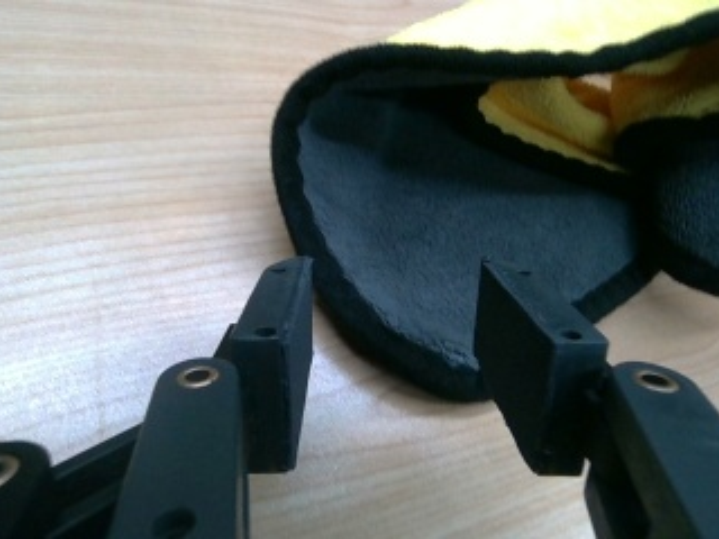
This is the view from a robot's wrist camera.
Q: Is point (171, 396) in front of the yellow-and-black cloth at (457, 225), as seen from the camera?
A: Yes.
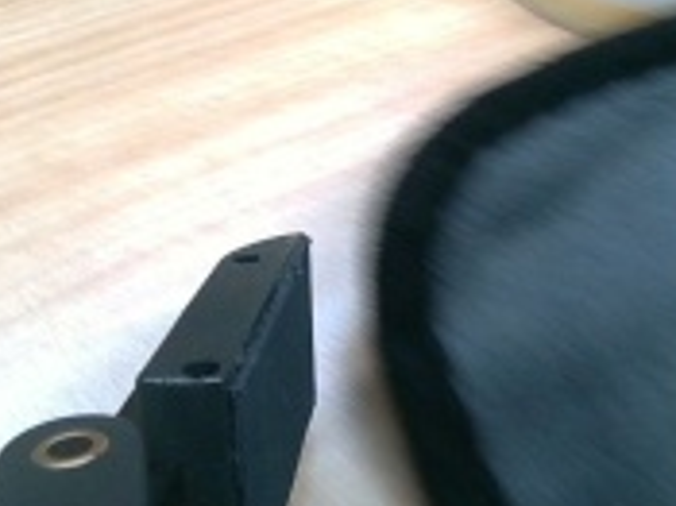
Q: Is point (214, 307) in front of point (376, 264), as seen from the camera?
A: Yes.
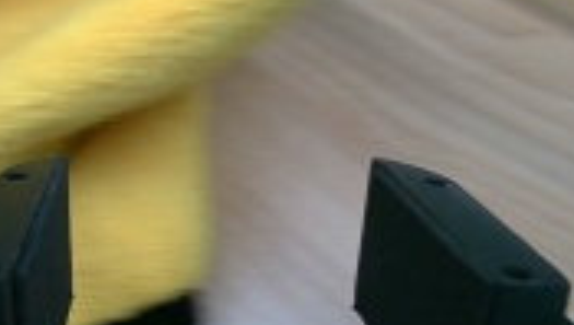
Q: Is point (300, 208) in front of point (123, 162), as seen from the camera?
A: No.
